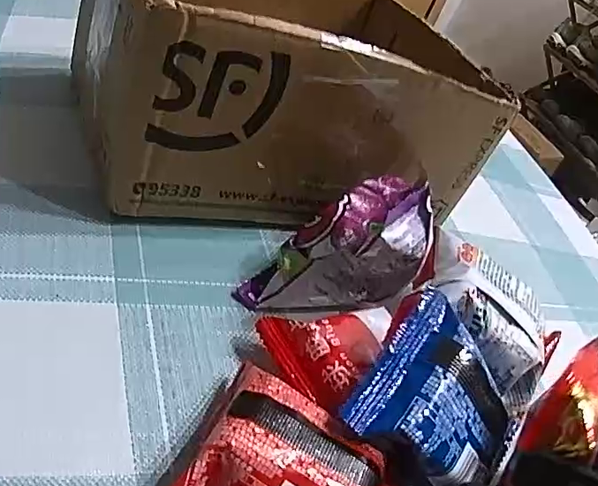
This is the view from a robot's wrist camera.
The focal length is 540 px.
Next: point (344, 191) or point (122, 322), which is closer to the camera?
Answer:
Should be point (122, 322).
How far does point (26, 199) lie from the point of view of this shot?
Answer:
The camera is 10.8 inches from point (26, 199).
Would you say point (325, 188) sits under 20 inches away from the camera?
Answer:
Yep.
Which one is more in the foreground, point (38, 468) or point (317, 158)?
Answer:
Point (38, 468), by the look of it.
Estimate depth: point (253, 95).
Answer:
The depth is 10.0 inches.
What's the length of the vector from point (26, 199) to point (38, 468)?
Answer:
Just about 6.2 inches.
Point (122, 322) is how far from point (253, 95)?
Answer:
The distance is about 4.9 inches.
